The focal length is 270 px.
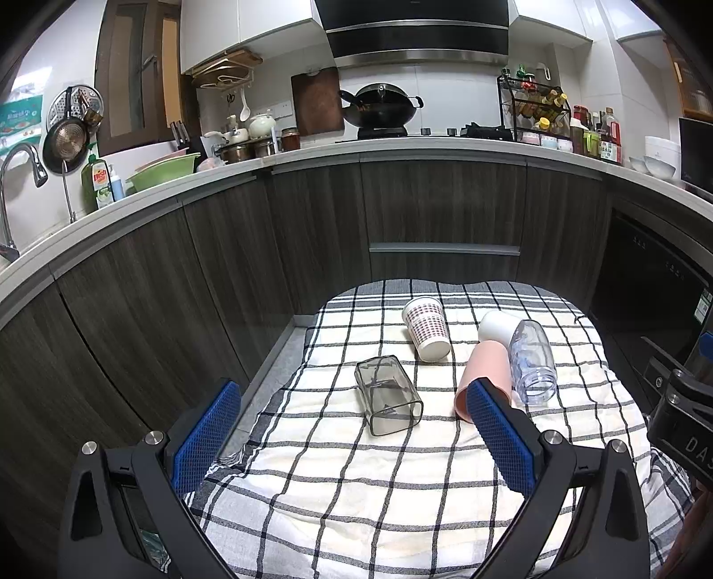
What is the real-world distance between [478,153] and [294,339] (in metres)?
1.12

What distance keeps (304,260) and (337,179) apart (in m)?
0.38

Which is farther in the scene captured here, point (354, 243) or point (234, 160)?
point (234, 160)

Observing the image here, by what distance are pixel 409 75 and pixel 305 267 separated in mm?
1170

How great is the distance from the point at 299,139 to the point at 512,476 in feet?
5.46

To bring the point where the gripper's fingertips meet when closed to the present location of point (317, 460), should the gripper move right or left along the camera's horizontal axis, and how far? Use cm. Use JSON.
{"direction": "left", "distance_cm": 4.4}

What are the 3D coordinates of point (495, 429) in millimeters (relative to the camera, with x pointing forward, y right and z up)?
(80, 50, -45)

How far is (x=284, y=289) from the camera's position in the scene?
3.974ft

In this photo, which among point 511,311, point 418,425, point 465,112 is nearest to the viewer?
point 418,425

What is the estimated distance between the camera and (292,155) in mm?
883

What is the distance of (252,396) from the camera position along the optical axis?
0.98 metres

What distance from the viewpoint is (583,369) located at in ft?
1.11

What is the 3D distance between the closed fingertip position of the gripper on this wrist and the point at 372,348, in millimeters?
343

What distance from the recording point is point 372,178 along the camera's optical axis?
2.950ft

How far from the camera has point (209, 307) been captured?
0.73 meters

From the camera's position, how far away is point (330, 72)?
1105 mm

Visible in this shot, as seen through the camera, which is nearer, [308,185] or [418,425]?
[418,425]

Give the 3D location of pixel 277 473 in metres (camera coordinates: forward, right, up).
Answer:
(0.279, -0.093, -0.210)

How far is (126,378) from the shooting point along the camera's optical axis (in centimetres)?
43.4

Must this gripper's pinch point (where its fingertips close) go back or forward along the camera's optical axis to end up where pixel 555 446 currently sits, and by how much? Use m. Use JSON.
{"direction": "back", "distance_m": 0.073}

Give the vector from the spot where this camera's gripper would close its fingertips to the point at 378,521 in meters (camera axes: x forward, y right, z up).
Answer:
(0.089, 0.026, -0.196)

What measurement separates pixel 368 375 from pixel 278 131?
145.6 centimetres

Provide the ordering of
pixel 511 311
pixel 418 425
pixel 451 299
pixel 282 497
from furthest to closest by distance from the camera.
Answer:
pixel 451 299 > pixel 511 311 > pixel 418 425 > pixel 282 497

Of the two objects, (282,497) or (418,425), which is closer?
(282,497)

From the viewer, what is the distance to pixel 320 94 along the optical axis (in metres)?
1.19

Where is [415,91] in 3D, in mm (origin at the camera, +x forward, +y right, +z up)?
(1108, 331, 1116)

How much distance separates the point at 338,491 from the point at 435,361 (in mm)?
253
